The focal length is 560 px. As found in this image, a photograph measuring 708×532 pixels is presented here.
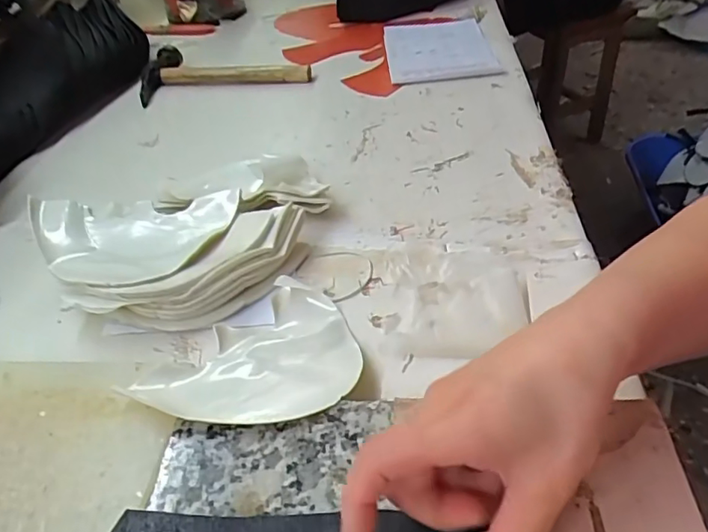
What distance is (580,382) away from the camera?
0.237m

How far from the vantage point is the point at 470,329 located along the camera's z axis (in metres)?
0.394

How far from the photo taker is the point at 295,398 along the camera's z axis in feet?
1.102

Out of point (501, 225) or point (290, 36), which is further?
point (290, 36)

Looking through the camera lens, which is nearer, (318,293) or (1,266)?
(318,293)

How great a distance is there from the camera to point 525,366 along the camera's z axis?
0.794ft

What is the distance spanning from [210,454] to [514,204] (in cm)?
34.4

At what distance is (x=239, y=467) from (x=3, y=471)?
0.450ft

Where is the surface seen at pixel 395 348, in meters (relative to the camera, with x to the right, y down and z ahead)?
(0.029, 0.058, 0.391)

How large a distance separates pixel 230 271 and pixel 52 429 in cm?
15.7

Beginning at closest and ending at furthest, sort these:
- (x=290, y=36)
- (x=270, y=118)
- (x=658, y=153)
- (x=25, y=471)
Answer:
(x=25, y=471), (x=270, y=118), (x=290, y=36), (x=658, y=153)

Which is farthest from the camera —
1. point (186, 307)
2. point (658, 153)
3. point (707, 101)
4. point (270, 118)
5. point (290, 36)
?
point (707, 101)

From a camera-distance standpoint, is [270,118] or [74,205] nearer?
[74,205]

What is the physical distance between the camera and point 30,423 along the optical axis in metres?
0.340

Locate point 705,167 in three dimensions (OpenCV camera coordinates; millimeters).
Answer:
(877, -246, 1389)

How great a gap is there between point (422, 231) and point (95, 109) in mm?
476

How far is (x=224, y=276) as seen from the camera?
424mm

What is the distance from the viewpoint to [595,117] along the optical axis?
6.577ft

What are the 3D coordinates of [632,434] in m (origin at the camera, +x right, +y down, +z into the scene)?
(0.152, 0.092, 0.304)

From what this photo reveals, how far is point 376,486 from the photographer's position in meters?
0.234

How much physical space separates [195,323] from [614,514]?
0.296 m

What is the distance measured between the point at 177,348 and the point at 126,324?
0.047 metres

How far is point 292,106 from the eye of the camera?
688 millimetres
